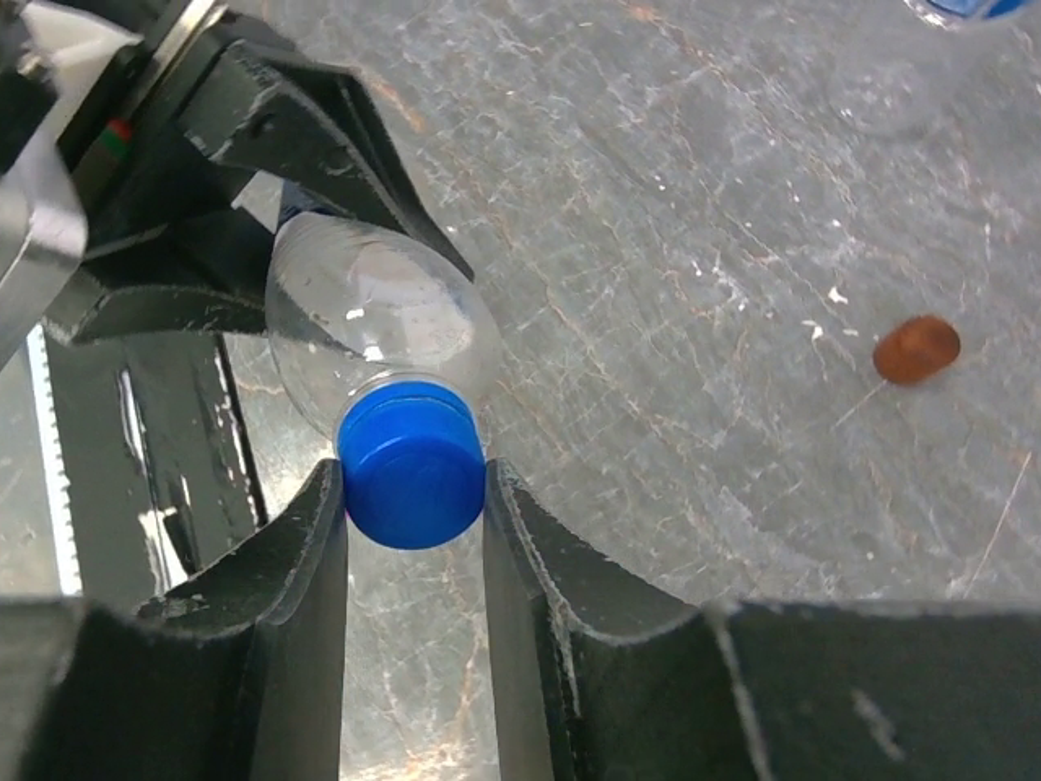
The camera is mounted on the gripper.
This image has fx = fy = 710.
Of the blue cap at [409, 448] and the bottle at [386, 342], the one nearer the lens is the blue cap.
